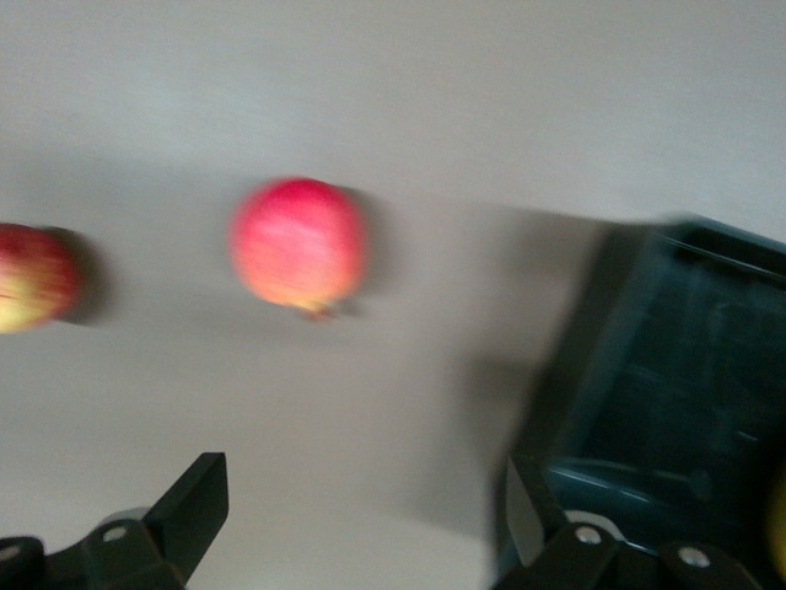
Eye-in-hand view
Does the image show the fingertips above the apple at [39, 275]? no
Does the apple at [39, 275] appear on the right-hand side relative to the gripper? no
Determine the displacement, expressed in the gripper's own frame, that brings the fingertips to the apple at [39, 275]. left: 8.8 inches / up: 2.6 inches / forward: 5.9 inches
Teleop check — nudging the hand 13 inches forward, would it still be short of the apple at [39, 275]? no
